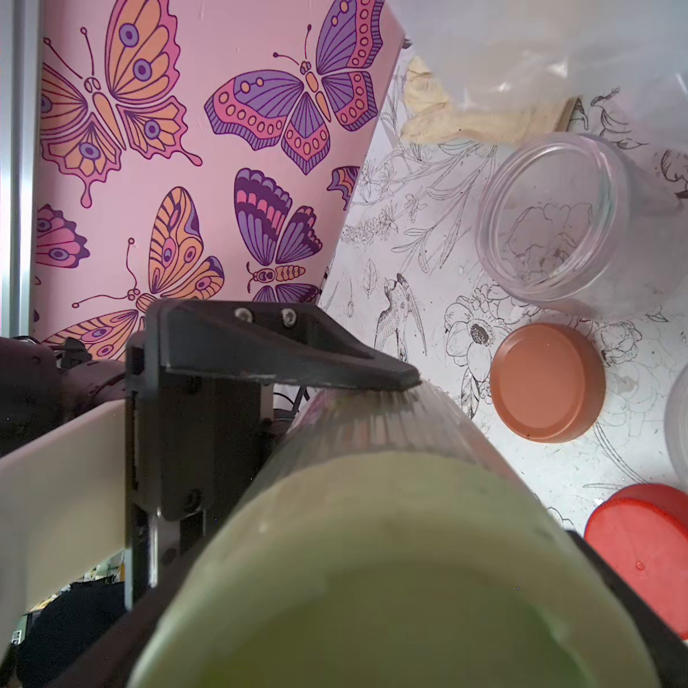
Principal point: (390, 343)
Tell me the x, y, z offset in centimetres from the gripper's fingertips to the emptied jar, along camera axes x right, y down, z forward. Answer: [8.9, -9.1, 7.9]
